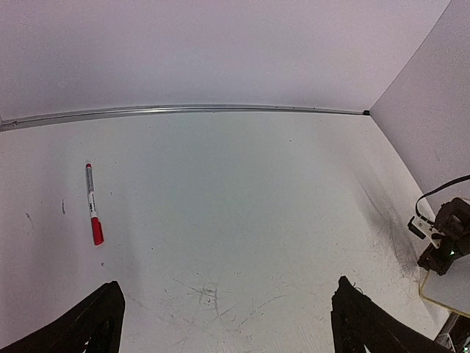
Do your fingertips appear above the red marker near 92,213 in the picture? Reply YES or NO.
NO.

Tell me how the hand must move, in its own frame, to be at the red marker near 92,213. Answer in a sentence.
Go 20.8 cm to the left, 11.6 cm down and 21.6 cm forward.

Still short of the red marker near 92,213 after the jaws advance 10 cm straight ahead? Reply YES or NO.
YES

